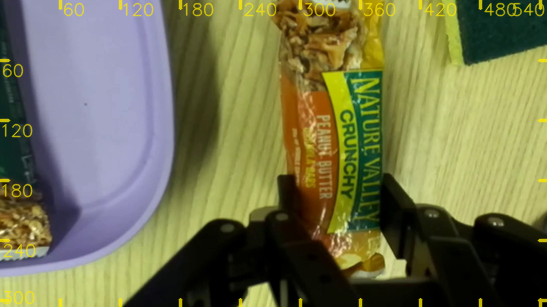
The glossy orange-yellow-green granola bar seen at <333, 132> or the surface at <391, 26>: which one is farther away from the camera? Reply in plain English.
Of the glossy orange-yellow-green granola bar seen at <333, 132> and the surface at <391, 26>, the camera is farther from the surface at <391, 26>.

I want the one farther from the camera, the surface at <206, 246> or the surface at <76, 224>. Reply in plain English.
Of the pair the surface at <206, 246> and the surface at <76, 224>, the one farther out is the surface at <76, 224>.

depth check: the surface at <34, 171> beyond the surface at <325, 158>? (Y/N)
Y

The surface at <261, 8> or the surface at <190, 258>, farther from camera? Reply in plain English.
In terms of distance to the camera, between the surface at <261, 8> and the surface at <190, 258> the larger belongs to the surface at <261, 8>.

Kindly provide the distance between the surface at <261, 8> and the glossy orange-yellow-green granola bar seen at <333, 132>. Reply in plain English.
In the real scene, the surface at <261, 8> and the glossy orange-yellow-green granola bar seen at <333, 132> are separated by 0.068 meters, point to point.

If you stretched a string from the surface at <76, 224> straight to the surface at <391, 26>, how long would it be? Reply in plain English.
distance from the surface at <76, 224> to the surface at <391, 26> is roughly 0.178 meters

